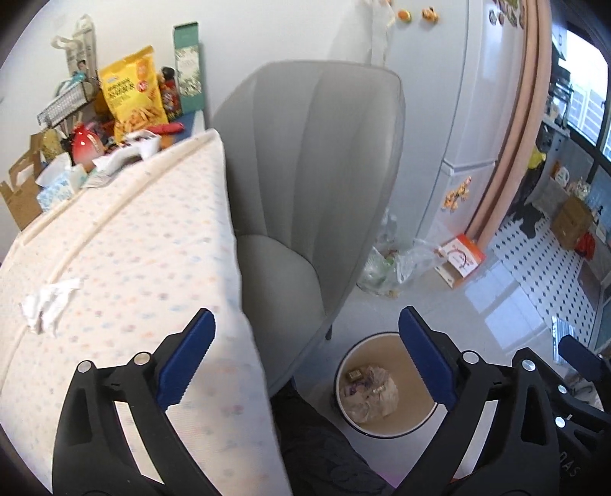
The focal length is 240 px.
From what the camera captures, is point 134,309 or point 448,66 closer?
point 134,309

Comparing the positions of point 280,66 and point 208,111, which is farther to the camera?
point 208,111

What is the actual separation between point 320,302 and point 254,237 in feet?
0.892

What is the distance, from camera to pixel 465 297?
0.987 meters

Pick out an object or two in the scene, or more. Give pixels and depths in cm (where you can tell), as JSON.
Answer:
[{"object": "round cream bin", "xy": [421, 416], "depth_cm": 36.9}, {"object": "crumpled white tissue", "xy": [49, 302]}, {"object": "dotted table", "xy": [153, 248], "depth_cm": 23.2}, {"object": "grey chair", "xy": [306, 172], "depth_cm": 48.8}]

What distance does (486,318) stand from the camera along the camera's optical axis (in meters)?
0.894

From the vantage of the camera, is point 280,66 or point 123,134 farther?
point 123,134

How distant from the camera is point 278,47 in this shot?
671 mm

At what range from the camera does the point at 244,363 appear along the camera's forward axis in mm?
165

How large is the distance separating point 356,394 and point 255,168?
68.0cm

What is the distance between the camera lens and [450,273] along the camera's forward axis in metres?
1.033

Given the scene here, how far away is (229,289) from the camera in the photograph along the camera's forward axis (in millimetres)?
209

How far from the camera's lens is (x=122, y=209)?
0.288 m

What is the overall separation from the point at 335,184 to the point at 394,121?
168 millimetres

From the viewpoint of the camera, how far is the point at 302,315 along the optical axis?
50.0 centimetres

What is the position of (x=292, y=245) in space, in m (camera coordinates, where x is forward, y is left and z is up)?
(0.627, 0.034, 0.006)

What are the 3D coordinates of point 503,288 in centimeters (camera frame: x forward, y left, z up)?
(99.4, -115.2, -24.3)

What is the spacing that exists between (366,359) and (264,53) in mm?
1113
